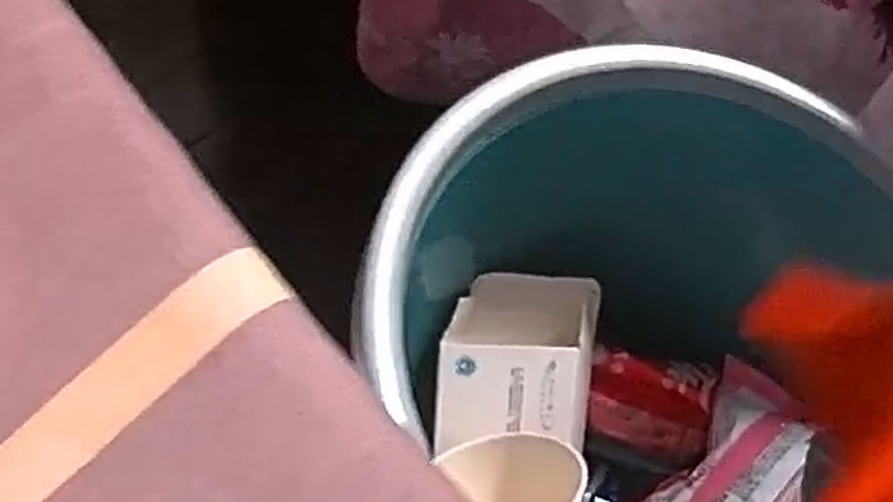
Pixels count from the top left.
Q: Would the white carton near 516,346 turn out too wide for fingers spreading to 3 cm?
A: Yes.
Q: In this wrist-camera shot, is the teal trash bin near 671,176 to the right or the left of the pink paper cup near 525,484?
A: Right.
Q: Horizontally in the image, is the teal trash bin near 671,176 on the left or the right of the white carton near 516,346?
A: Right.
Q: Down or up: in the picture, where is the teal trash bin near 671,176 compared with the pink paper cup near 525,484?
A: Up.
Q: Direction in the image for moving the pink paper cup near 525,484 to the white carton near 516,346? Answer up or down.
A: Up.
